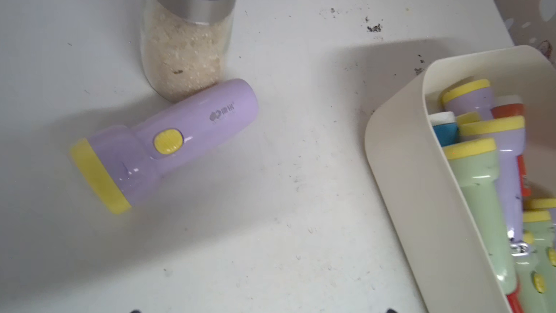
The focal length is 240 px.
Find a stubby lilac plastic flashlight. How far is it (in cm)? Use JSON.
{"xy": [123, 158], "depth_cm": 13.6}
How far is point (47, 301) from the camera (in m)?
0.145
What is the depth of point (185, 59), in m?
0.155
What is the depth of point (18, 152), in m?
0.155
